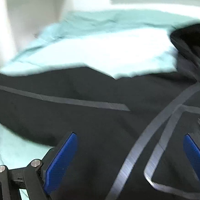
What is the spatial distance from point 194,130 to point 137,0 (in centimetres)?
84.5

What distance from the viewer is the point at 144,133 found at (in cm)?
20.8

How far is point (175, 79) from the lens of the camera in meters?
0.292

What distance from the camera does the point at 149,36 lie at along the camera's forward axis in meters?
0.539

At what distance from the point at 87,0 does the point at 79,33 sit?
1.077 feet

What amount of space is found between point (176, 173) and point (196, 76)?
0.241 metres

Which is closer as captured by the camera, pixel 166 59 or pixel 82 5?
pixel 166 59

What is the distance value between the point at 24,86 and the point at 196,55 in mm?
518

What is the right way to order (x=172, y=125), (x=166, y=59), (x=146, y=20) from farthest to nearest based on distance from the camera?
1. (x=146, y=20)
2. (x=166, y=59)
3. (x=172, y=125)

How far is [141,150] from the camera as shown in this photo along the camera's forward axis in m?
0.186

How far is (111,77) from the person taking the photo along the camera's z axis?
33.2 centimetres

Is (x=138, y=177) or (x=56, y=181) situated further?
(x=138, y=177)

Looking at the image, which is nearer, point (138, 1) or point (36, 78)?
point (36, 78)

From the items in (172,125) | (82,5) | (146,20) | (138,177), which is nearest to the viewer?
(138,177)

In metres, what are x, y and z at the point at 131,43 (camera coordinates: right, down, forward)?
(0.116, -0.218, 0.507)

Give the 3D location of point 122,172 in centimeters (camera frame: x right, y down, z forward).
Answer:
(2.5, 9.4, 16.6)

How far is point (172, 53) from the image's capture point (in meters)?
0.402

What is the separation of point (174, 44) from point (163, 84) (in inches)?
7.14

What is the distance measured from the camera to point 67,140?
0.341ft

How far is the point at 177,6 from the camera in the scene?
0.604 meters

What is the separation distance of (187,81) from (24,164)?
38.0 centimetres

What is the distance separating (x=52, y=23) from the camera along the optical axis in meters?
1.020

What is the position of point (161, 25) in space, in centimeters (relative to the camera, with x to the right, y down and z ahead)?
(31.0, -40.2, 62.6)
